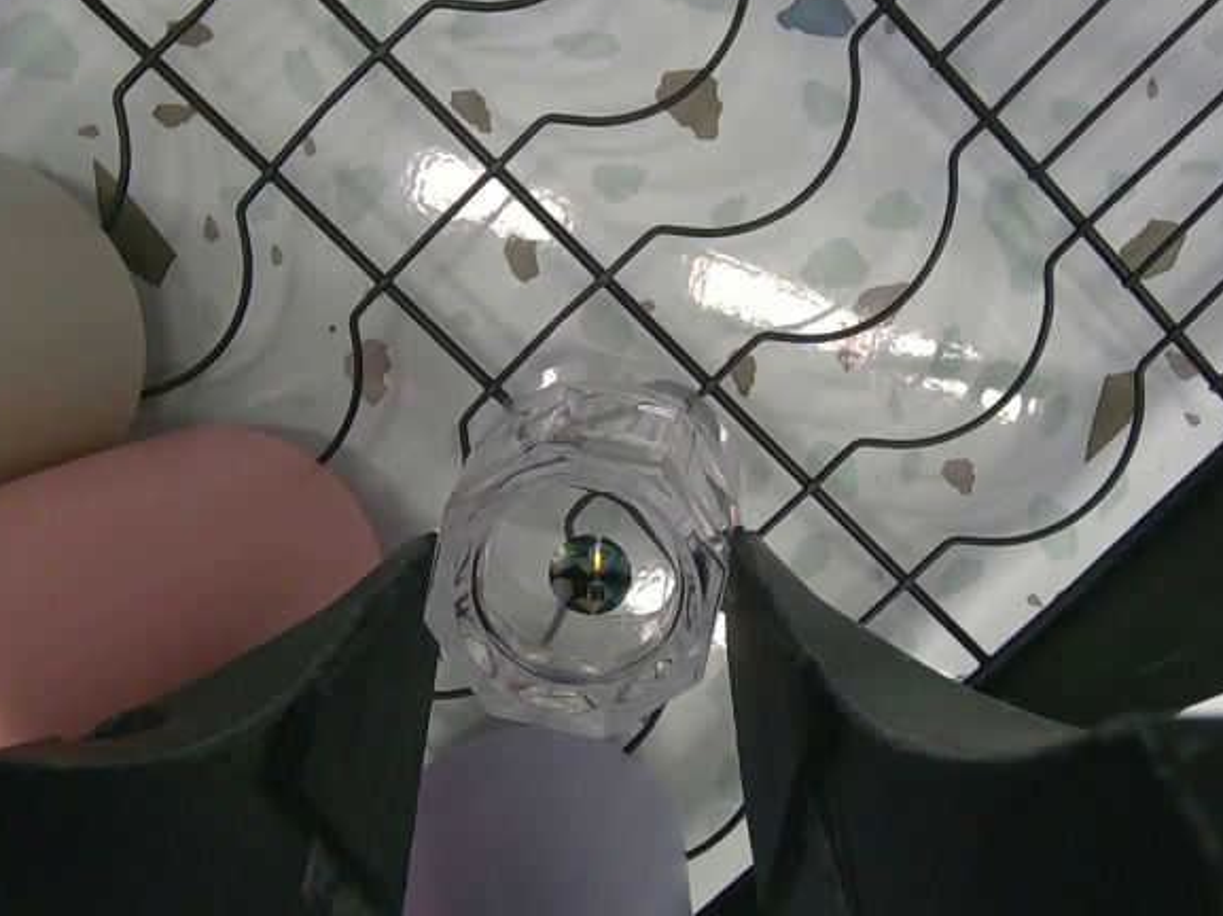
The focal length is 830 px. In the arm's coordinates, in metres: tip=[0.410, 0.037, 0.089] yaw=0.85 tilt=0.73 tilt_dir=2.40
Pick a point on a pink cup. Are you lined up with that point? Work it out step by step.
Pink cup: pixel (115, 575)
Spot straight below the gripper: (588, 550)
Offset right in the picture ~ -0.067 m
Offset up in the picture ~ 0.004 m
Picture right, in the arm's axes = (cos(yaw), sin(yaw)) = (cos(0.85), sin(0.85)) = (0.660, 0.751)
Picture up, in the arm's axes = (-sin(yaw), cos(yaw)) = (-0.751, 0.660)
Move = offset right * picture right + offset up * picture up = -0.067 * (0.660, 0.751) + 0.004 * (-0.751, 0.660) = (-0.047, -0.048) m
New position = tip + move = (0.410, 0.037) + (-0.047, -0.048) = (0.363, -0.011) m
Distance to move = sqrt((-0.047)**2 + (-0.048)**2) = 0.067 m
Lined up (within 0.02 m)? 0.067 >= 0.02, so no
